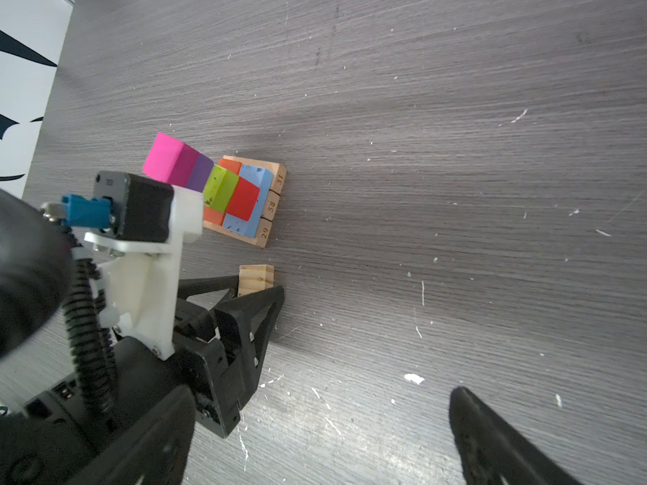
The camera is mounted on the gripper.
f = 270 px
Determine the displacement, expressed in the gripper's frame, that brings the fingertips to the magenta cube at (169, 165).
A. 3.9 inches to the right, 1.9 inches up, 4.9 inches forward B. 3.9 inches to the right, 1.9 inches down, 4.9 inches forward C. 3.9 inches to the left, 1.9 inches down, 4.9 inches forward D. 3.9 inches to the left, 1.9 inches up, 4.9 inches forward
D
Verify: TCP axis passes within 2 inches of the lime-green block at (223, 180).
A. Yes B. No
B
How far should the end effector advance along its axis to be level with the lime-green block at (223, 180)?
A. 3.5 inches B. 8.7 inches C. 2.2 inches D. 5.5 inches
D
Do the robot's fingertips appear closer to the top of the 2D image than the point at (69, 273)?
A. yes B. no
B
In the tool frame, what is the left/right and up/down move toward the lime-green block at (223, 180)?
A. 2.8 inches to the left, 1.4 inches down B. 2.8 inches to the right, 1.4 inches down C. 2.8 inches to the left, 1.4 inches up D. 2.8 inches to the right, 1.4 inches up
C
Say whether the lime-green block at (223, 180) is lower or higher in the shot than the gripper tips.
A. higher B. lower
A
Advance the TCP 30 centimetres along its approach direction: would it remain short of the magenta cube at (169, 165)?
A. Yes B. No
B
